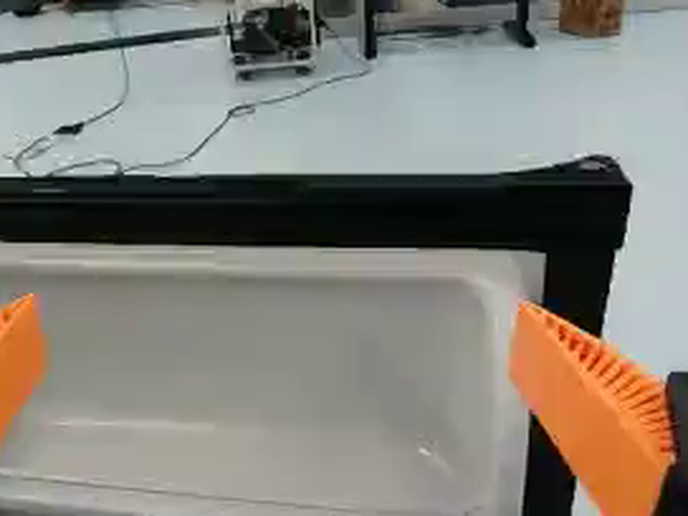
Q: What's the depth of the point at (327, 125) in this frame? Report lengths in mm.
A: Around 2626 millimeters.
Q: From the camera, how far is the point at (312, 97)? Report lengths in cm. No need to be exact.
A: Close to 296 centimeters.
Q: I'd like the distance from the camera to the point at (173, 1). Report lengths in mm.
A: It's 5610 millimeters away.
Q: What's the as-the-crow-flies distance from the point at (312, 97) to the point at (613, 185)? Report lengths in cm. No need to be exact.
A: I get 280 centimeters.
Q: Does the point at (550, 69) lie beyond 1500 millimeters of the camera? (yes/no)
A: Yes.
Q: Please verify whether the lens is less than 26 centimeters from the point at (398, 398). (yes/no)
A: No.
